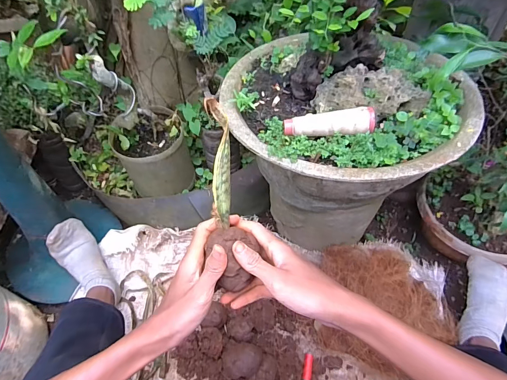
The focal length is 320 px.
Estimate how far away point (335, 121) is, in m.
0.418
